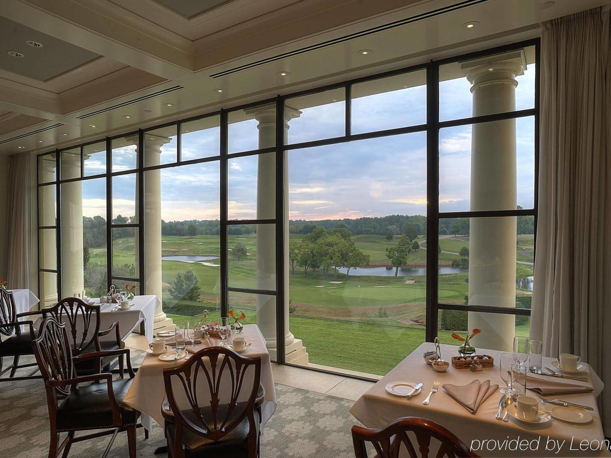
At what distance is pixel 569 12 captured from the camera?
2.98m

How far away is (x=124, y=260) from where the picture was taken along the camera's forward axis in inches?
269

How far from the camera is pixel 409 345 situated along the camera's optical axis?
4345 millimetres

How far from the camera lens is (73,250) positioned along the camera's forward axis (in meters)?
7.83

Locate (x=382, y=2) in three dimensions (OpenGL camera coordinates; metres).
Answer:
(0.58, 1.69, -3.03)

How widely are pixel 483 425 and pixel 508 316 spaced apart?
2.11 m

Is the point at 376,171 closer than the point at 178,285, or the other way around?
the point at 376,171

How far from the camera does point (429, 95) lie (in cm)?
392

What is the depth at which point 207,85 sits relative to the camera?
453 centimetres

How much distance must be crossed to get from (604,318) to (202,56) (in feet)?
13.6

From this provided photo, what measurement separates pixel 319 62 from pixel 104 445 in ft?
12.2

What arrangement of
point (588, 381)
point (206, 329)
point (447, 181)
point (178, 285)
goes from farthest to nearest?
point (178, 285) → point (447, 181) → point (206, 329) → point (588, 381)

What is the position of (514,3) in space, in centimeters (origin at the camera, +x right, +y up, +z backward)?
(148, 159, -285)

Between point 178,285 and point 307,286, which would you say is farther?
point 178,285

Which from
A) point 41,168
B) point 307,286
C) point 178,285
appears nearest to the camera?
point 307,286

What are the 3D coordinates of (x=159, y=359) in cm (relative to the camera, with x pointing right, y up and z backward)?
(-101, -90, -282)

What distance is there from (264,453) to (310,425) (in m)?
0.54

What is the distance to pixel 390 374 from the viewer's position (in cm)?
234

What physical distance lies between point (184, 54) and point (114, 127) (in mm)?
3001

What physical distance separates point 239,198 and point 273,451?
3.24 meters

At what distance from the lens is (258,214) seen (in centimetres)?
520

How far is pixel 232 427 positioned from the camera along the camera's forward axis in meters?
2.21

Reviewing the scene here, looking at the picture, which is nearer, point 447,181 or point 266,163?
point 447,181
